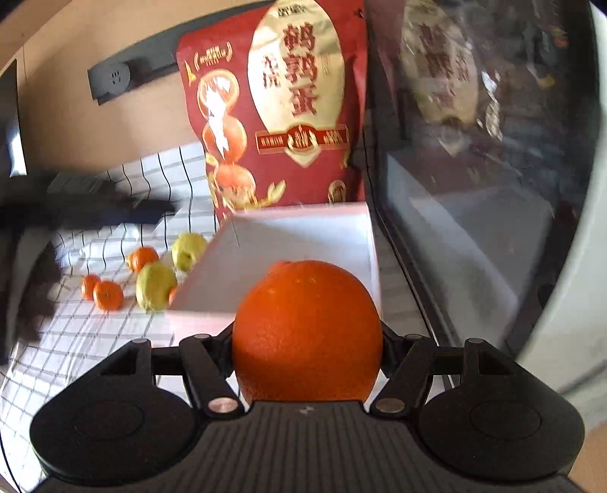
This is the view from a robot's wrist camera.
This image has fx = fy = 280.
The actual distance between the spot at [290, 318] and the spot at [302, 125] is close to 294 mm.
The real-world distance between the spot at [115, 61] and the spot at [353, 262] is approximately 544 mm.
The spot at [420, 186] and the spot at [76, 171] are 672 mm apart.
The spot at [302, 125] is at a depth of 324 mm.
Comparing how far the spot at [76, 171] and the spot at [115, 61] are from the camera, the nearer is the spot at [115, 61].
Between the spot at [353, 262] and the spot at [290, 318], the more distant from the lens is the spot at [353, 262].
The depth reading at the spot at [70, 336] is 307 mm.
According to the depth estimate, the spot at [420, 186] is 261 mm from the camera.
